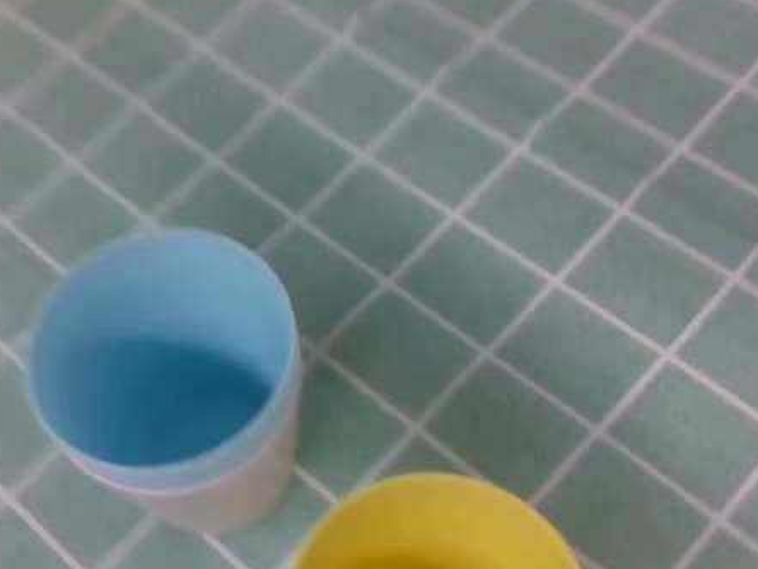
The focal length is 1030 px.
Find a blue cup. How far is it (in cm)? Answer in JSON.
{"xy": [166, 369], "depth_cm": 37.2}
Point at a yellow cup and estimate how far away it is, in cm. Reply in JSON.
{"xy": [412, 537], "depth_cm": 30.9}
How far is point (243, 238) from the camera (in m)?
0.42
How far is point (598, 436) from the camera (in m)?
0.36
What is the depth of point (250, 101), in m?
0.45
